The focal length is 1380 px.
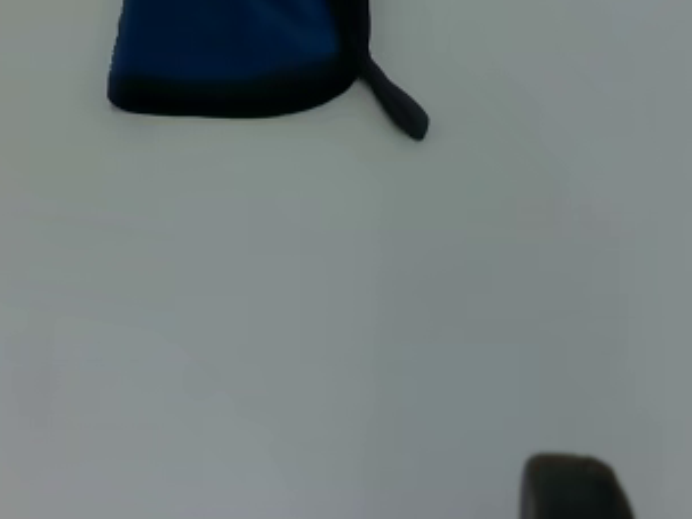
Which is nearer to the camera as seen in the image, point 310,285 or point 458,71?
point 310,285

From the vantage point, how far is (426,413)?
19.73 inches

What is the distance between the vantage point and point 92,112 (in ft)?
1.84

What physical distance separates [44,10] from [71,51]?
0.086 ft

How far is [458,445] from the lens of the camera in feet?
1.63

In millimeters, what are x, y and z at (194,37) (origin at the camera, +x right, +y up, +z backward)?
(-63, 92, -568)

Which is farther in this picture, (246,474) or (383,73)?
(383,73)

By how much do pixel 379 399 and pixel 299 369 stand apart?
31mm

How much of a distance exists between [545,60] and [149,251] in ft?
0.61

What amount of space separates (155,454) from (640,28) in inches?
10.71

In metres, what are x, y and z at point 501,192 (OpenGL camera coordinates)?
(0.061, 0.027, -0.547)

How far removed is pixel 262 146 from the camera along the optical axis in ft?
1.82

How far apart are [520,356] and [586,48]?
0.15m

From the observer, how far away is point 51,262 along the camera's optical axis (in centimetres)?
52.7

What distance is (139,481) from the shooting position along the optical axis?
487 mm

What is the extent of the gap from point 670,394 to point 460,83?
154 millimetres

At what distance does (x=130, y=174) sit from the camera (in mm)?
547

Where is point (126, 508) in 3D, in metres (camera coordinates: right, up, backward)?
(-0.076, -0.086, -0.482)

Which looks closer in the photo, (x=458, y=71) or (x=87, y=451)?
(x=87, y=451)

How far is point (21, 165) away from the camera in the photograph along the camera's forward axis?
54.9cm

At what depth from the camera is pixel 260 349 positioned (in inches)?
20.15
